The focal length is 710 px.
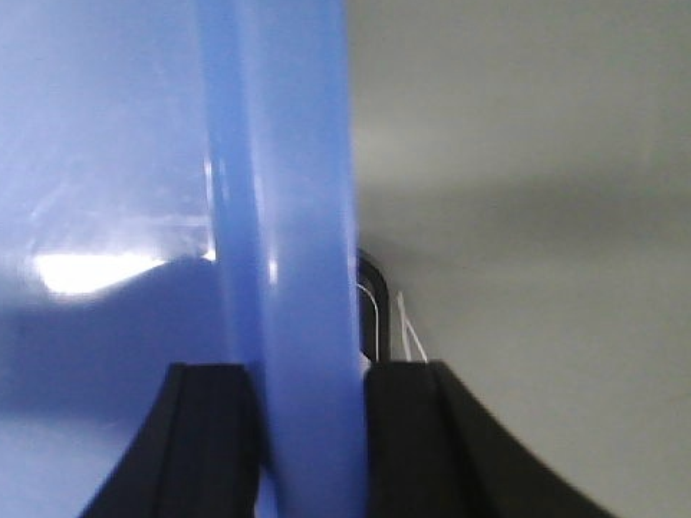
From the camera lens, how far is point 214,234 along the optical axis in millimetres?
147

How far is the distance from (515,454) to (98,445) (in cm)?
10.3

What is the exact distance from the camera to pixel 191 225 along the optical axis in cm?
14.6

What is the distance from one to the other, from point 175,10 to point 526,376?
91.7 centimetres

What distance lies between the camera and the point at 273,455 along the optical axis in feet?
0.341

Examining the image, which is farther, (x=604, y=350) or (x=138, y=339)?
(x=604, y=350)

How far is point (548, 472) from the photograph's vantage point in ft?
0.279

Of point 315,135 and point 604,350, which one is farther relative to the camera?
point 604,350

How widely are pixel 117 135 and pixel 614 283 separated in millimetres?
922

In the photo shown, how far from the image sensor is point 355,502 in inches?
4.11

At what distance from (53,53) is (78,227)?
3.5 centimetres

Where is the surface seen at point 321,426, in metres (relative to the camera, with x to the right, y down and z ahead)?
(-0.004, 0.024, 0.104)

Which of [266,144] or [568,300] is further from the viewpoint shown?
[568,300]

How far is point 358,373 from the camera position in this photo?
0.105 meters

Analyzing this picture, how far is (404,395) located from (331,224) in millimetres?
26

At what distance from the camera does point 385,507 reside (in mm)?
84

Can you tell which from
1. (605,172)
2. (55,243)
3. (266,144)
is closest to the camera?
(266,144)

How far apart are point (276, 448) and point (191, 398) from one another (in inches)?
0.58

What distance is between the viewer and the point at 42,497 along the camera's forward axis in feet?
0.514

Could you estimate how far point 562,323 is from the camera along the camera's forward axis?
975mm

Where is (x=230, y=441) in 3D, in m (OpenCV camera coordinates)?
(-0.015, 0.023, 0.091)

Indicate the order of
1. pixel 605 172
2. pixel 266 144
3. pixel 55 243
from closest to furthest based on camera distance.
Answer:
1. pixel 266 144
2. pixel 55 243
3. pixel 605 172

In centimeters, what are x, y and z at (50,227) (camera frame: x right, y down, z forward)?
(-6.0, -0.6, 14.2)
